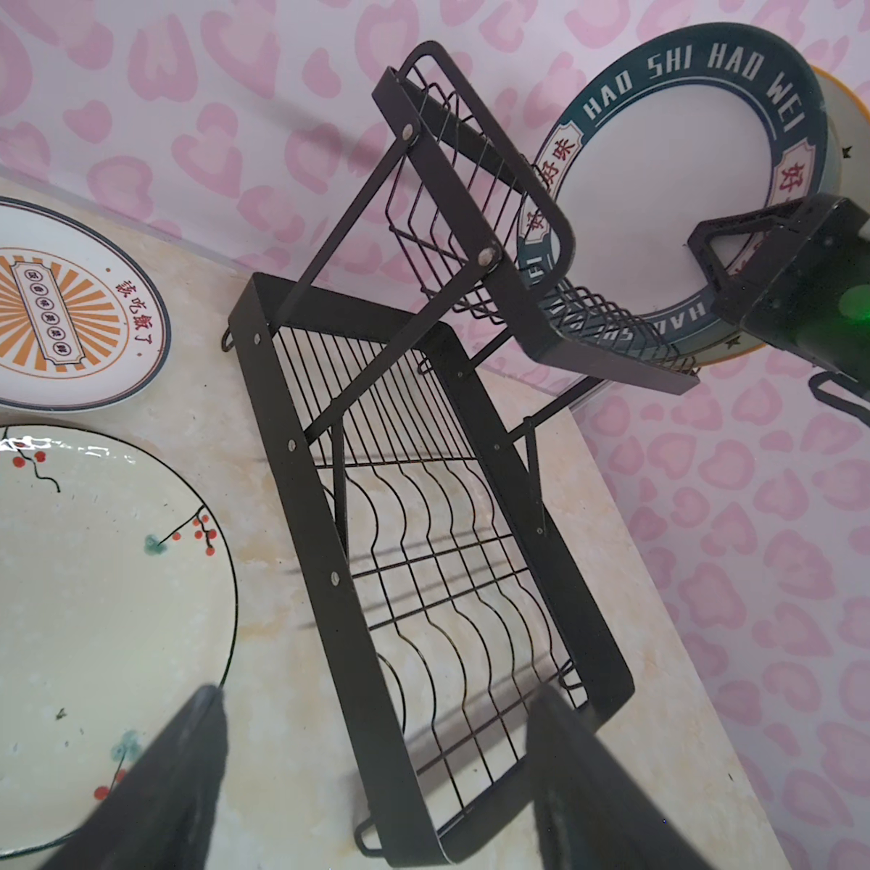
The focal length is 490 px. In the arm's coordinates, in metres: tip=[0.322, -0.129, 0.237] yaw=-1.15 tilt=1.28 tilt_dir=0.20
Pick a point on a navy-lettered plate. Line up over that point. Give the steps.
Navy-lettered plate: at (674, 151)
Going straight down, the gripper lands at: (83, 835)
Gap right in the image ≈ 0.191 m
Gap up in the image ≈ 0.341 m
Image right, in the arm's axes = (cos(yaw), sin(yaw)) = (cos(-1.15), sin(-1.15)) = (0.408, -0.913)
Image up, in the arm's axes = (-sin(yaw), cos(yaw)) = (0.913, 0.408)
Move = gap right × image right + gap up × image up = 0.191 × (0.408, -0.913) + 0.341 × (0.913, 0.408) = (0.389, -0.035) m
New position = tip + move = (0.322, -0.129) + (0.389, -0.035) = (0.711, -0.164) m
Length of the move = √(0.389² + (-0.035)²) = 0.391 m
Lined up to begin with (within 0.02 m)? 0.391 ≥ 0.02, so no
